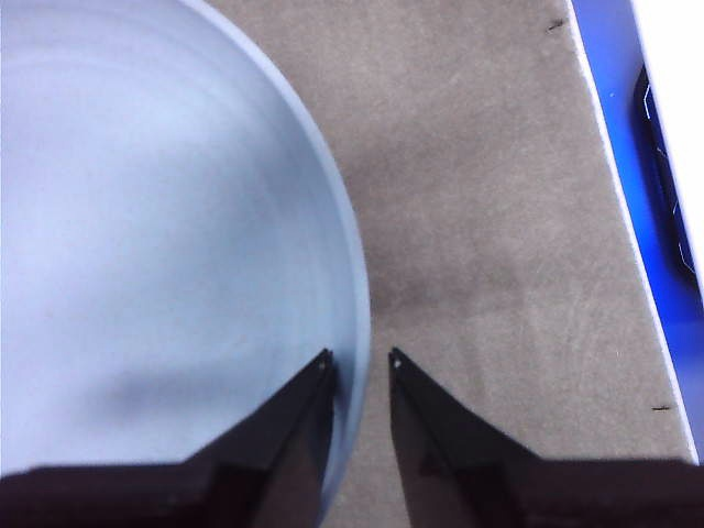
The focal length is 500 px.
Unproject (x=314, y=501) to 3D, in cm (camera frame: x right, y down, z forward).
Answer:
(-1.0, 4.9, 10.3)

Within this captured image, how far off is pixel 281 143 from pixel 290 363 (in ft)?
0.187

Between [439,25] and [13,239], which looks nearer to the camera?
[13,239]

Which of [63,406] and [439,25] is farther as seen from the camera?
[439,25]

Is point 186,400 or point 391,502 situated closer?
point 186,400

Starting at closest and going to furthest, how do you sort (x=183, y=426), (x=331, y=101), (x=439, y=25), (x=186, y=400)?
(x=183, y=426), (x=186, y=400), (x=439, y=25), (x=331, y=101)

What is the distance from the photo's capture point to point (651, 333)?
27.5 cm

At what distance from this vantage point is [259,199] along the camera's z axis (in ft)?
0.443

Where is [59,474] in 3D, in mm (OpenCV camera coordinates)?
(-33, 23, 56)

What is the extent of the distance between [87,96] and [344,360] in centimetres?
9.6

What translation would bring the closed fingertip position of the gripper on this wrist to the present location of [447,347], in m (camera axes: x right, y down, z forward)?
(0.058, 0.028, 0.201)

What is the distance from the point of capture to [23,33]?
123 mm

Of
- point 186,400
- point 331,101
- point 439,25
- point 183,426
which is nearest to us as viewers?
point 183,426

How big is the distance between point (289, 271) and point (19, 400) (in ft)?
0.274

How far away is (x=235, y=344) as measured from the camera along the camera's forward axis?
135 millimetres

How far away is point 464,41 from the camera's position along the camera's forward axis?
0.304m

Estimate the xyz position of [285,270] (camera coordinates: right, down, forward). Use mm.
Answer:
(-20, 1, 136)

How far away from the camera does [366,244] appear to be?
0.354 metres

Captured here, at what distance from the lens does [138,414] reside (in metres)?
0.129

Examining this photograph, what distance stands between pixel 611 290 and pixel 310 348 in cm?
21.6

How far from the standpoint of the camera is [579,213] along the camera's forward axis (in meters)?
0.285

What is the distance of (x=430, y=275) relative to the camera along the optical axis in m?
0.334

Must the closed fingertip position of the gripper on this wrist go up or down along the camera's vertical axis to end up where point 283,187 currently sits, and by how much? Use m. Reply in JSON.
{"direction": "up", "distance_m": 0.047}

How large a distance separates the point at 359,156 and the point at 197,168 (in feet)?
0.721

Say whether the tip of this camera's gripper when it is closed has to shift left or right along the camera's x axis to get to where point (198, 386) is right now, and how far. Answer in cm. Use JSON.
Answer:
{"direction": "left", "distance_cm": 4.2}

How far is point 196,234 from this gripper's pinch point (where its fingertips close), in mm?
59

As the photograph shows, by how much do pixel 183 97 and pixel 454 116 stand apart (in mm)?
215
